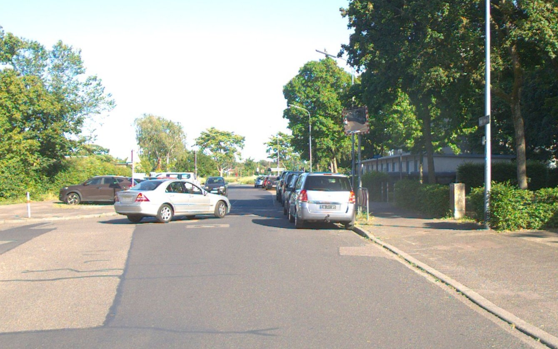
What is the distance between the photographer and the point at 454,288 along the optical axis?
8.50m

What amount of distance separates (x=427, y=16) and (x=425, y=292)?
11.6 m

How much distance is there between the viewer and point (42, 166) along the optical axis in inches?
1715

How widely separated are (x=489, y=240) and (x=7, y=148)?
3087cm

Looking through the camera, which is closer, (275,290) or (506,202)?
(275,290)

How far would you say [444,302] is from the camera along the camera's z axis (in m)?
7.47

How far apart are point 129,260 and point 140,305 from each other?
401cm

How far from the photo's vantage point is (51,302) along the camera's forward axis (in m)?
7.88

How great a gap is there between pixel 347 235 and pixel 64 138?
30536mm

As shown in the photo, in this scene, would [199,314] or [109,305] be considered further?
[109,305]

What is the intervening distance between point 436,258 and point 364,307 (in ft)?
14.6

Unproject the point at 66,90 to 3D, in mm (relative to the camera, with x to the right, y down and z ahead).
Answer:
(-14023, -5278, 45403)

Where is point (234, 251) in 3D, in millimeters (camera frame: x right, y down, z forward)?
(-825, 1348, 12462)

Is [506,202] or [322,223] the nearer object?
[506,202]

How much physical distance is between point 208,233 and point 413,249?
538 cm

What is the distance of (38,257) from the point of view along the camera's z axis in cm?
1214

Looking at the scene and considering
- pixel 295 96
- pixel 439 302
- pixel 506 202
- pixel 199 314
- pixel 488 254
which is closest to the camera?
pixel 199 314

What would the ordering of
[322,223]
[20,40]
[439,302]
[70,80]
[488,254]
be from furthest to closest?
[70,80]
[20,40]
[322,223]
[488,254]
[439,302]

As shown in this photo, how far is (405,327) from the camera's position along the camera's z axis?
6.32 m

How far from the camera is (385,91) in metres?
26.7

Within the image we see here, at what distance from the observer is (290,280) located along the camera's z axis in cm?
907

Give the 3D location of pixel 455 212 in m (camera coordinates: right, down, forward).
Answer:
(5.38, 1.10, 20.19)

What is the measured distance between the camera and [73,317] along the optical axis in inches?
276
